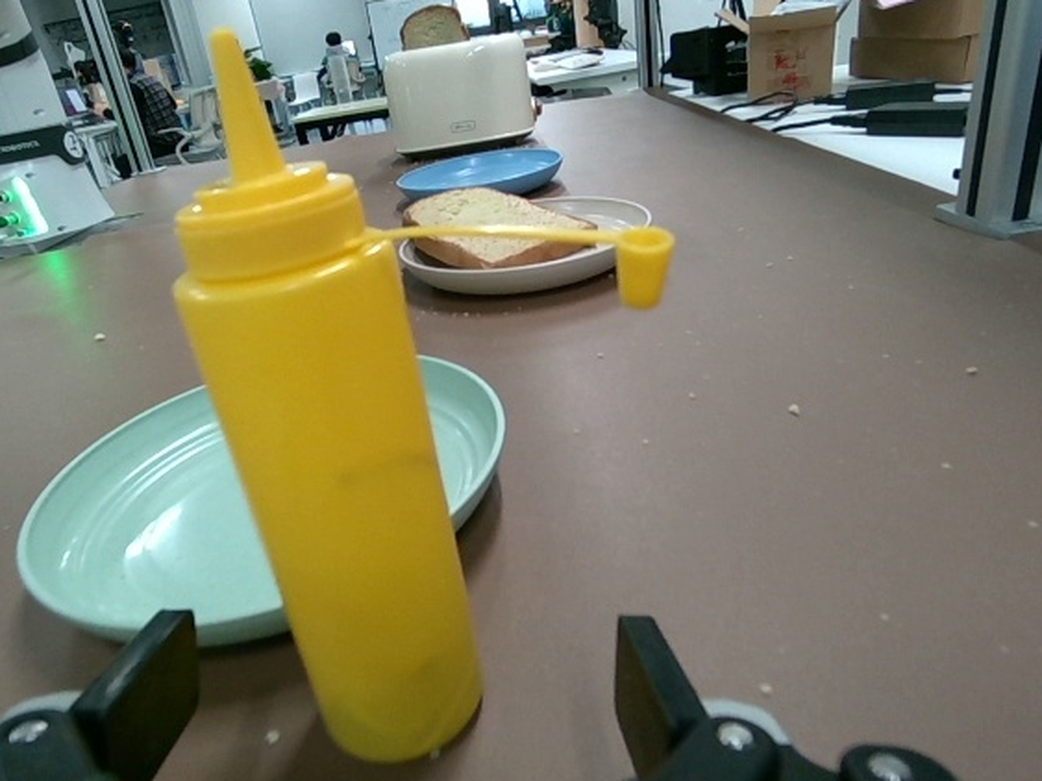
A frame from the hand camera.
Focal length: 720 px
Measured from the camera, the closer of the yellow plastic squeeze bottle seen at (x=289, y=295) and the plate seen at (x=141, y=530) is the yellow plastic squeeze bottle.
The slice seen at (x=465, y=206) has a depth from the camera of 60.8 cm.
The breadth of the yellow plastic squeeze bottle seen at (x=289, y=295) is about 4.4 cm.
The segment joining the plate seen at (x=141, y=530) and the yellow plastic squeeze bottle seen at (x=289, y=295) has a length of 20.7 cm.
